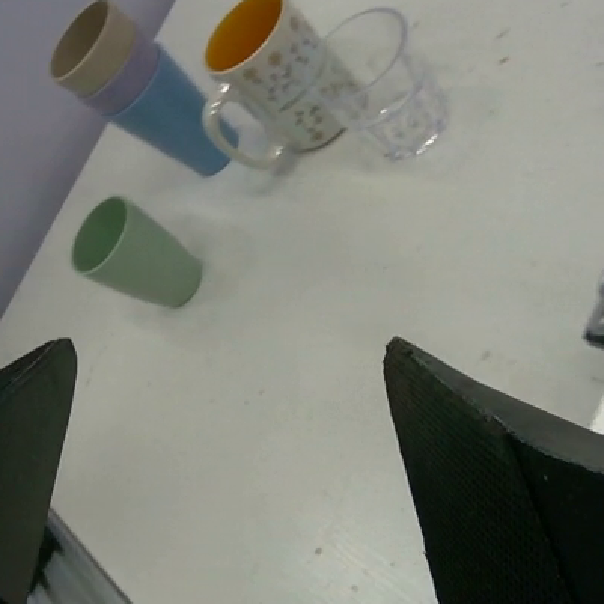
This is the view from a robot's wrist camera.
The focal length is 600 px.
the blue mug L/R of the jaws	Left.
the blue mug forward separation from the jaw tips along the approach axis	0.38 m.
